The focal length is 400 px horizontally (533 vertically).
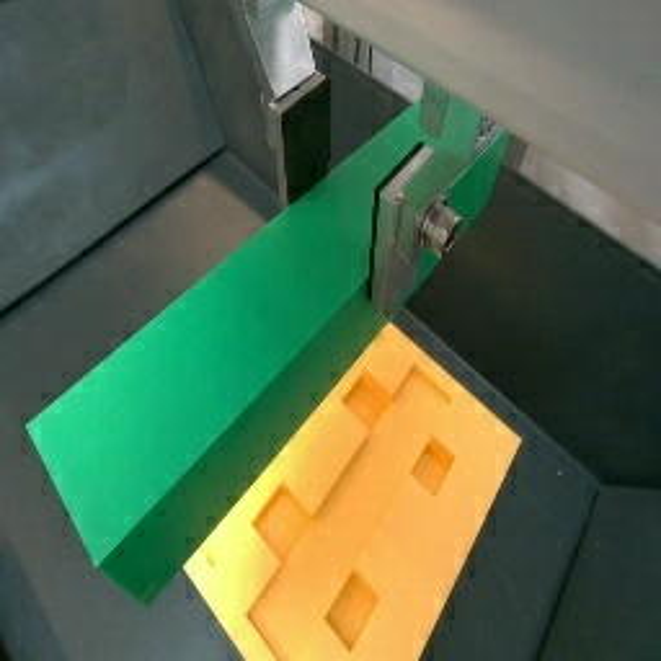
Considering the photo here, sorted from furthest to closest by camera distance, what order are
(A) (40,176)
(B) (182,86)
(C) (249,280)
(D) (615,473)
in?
1. (B) (182,86)
2. (A) (40,176)
3. (D) (615,473)
4. (C) (249,280)

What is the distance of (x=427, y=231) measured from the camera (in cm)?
10.5

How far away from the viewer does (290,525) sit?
1.032 ft

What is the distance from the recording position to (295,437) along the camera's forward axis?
32.7cm

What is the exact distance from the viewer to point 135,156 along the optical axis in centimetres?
49.8

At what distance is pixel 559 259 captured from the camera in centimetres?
32.6

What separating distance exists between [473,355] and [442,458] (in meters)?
0.117

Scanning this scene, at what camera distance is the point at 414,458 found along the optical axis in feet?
1.084

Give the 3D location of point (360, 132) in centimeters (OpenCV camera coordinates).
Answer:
(3.8, -15.2, 41.2)

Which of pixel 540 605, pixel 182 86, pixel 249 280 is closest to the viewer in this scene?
pixel 249 280

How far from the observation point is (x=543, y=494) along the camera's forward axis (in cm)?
36.5

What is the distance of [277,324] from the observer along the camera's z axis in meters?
0.118

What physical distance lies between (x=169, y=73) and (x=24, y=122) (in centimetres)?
17.1

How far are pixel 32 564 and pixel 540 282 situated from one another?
0.456 meters

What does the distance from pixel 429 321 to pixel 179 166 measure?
1.160ft

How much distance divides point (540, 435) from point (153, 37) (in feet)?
1.871

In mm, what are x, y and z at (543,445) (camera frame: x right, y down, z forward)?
(213, 84, 387)

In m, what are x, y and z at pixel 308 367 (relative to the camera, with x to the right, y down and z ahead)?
(-0.004, 0.009, 0.123)

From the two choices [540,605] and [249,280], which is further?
[540,605]

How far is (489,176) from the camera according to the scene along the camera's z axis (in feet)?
0.624

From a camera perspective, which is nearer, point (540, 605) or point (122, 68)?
point (540, 605)

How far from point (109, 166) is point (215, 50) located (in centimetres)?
17.0

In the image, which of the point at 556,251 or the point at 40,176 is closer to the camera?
the point at 556,251
